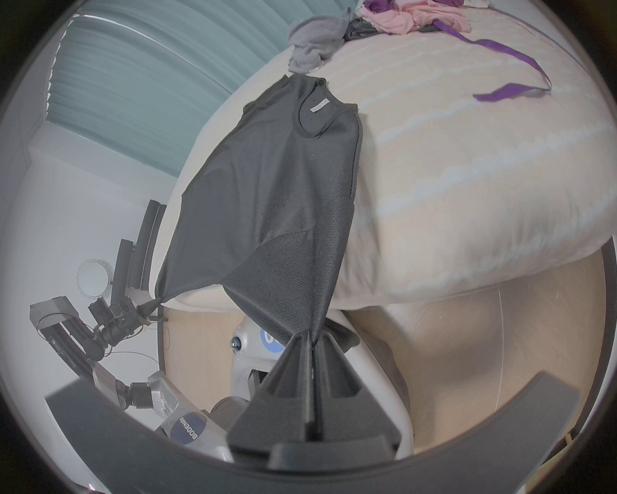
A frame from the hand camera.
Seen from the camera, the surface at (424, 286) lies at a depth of 0.119 metres.
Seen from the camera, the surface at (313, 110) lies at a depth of 0.218 metres.
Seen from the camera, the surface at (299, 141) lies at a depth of 0.211 metres.
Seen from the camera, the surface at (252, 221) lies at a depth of 0.224 metres.
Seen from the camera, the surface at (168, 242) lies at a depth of 0.555 metres.
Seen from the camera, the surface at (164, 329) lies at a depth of 1.721 metres.
